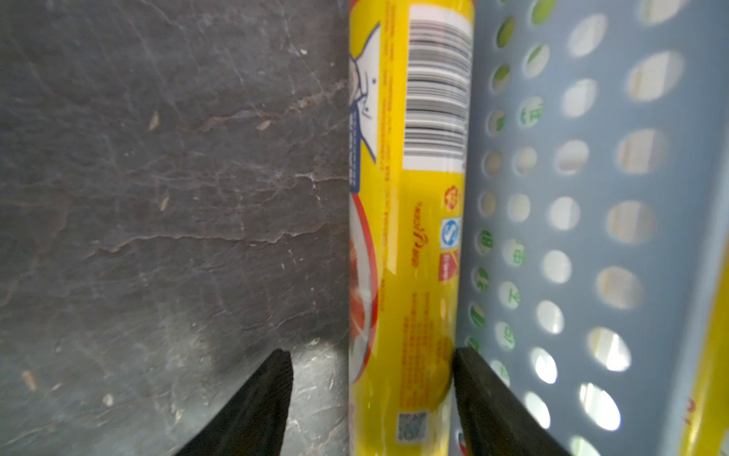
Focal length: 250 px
(1) At what distance from the camera does pixel (437, 158) appear? Tell me briefly.
Solution: Somewhere near 7.8 centimeters.
(2) Taking depth into account, what's the distance between pixel (615, 68) and pixel (240, 35)? Tell me briefly.
Solution: Just about 11.1 centimeters.
(3) Looking at this photo, what's the depth of pixel (194, 406)? Tell me briefly.
Solution: Pixel (194, 406) sits about 9.9 centimeters away.
(4) what is distance of pixel (240, 35) to the camera
Tell me briefly.
Solution: It's roughly 8.8 centimeters from the lens.
(5) Depth check: which is nearer the camera, pixel (158, 422) or pixel (615, 68)? Tell me briefly.
Solution: The closer one is pixel (615, 68).
(6) Let me know the depth of pixel (212, 302). Tell me briefly.
Solution: I'd say 9.6 centimeters.
(7) Depth of pixel (489, 347) from the viewer? Tell me briefly.
Solution: Pixel (489, 347) sits about 10.0 centimeters away.
